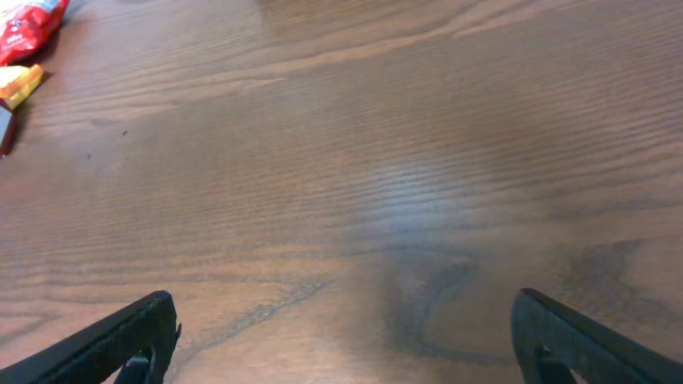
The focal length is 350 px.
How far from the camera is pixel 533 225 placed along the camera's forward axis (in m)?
0.184

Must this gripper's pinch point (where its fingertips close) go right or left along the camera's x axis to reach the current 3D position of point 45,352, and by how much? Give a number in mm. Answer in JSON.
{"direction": "left", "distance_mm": 56}

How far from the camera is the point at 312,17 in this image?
0.332 metres

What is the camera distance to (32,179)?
31.6 centimetres

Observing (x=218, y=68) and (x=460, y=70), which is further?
(x=218, y=68)

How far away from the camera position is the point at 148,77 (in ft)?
1.154

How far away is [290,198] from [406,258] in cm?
8.6

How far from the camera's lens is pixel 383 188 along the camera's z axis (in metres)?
0.218

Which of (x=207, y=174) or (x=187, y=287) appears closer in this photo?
(x=187, y=287)

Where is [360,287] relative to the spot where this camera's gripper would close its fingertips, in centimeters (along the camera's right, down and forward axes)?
(1.2, 1.9, 9.6)

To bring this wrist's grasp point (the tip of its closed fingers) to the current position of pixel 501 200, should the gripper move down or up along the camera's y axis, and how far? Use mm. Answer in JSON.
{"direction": "up", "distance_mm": 29}

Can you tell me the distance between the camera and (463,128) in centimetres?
22.5

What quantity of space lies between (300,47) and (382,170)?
0.520 ft

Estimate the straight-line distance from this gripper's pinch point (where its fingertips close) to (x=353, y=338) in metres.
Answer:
0.094

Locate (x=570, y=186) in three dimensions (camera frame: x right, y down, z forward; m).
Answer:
(0.128, -0.002, 0.189)

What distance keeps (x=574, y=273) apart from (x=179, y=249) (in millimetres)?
233

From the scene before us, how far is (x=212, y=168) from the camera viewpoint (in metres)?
0.265

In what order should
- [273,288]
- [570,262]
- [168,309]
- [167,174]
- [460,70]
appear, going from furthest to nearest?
[167,174]
[460,70]
[273,288]
[570,262]
[168,309]

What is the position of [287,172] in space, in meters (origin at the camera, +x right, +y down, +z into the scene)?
(-0.036, -0.013, 0.244)

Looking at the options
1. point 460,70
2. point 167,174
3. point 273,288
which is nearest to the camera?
point 273,288

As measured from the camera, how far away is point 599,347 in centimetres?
6.3

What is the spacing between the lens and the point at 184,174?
269 mm

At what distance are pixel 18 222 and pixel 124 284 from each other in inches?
5.66

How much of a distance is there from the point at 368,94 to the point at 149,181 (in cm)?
18.6

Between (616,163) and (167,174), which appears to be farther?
(167,174)

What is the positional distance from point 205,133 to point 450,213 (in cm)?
20.5

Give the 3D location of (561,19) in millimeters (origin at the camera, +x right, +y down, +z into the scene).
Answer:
(164, -125, 252)
